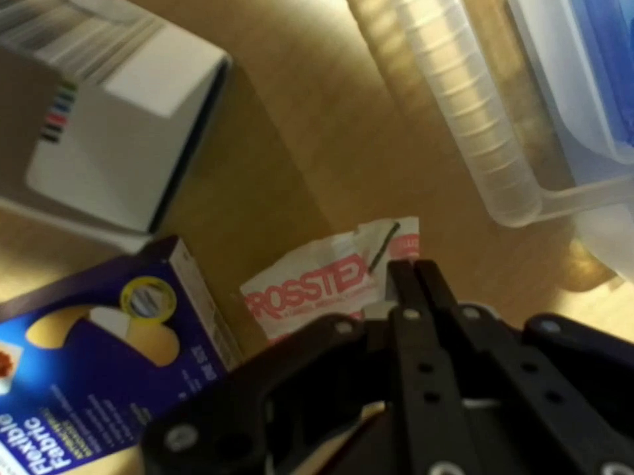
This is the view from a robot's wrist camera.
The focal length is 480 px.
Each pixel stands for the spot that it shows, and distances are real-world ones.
(1) Compute the norm of the vector from the spot at x=558, y=410 to the spot at x=516, y=451.
Solution: Just about 10 mm.
(2) what is distance of the open small white-grey carton at x=113, y=146 to the camera
Solution: The camera is 100 mm from the open small white-grey carton at x=113, y=146.
(3) How far does the camera sit from the blue bandage carton at x=86, y=357?
Solution: I'd say 183 mm.
